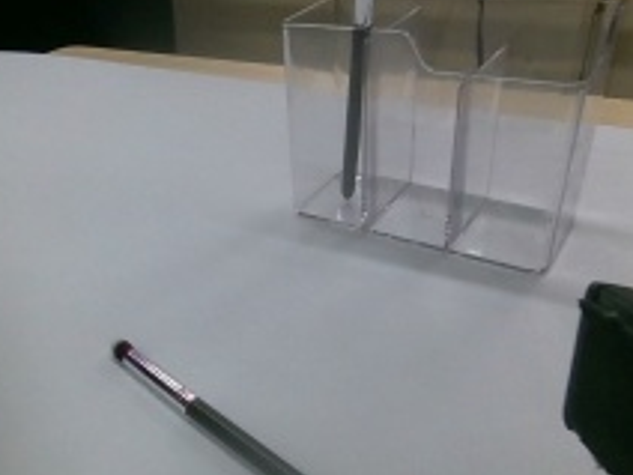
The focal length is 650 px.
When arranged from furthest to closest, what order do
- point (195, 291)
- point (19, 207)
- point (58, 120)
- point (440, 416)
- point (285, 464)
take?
1. point (58, 120)
2. point (19, 207)
3. point (195, 291)
4. point (440, 416)
5. point (285, 464)

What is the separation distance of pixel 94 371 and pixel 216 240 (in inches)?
4.12

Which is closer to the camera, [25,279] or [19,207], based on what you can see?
[25,279]

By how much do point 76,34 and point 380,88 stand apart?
1.084 m

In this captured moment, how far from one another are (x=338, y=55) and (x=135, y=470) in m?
0.191

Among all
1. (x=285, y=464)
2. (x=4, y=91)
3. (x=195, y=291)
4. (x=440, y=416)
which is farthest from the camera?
(x=4, y=91)

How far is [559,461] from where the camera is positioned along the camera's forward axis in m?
0.215

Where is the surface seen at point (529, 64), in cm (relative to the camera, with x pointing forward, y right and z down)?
(31.5, 9.4, -7.8)

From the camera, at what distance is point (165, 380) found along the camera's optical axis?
0.779ft

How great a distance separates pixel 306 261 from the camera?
0.312 m

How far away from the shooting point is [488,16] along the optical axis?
31.3 centimetres

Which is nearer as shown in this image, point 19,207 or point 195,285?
point 195,285

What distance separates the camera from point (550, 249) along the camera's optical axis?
0.291 meters

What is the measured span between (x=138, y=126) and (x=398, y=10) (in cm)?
21.8

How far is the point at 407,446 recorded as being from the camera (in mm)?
219

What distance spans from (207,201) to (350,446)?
188 millimetres

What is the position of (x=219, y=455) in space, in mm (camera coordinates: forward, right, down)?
(215, -33, 74)

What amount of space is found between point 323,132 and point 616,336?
236 millimetres

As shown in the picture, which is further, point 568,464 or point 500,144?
point 500,144

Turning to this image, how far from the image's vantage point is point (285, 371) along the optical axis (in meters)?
0.249

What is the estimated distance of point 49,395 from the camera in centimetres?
23.7

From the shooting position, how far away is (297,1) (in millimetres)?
1616

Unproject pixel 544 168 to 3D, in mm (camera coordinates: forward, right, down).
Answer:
(273, 87, -27)
